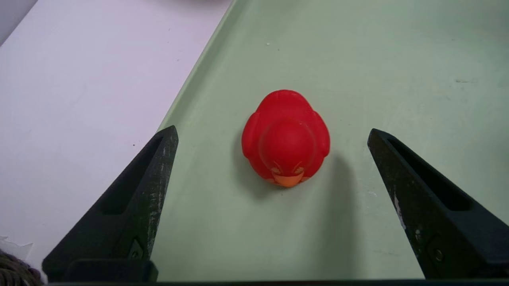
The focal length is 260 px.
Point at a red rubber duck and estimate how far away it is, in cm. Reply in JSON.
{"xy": [286, 136], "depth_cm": 11.0}
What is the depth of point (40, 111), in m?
0.181
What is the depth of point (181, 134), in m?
0.160
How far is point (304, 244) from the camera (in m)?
0.135
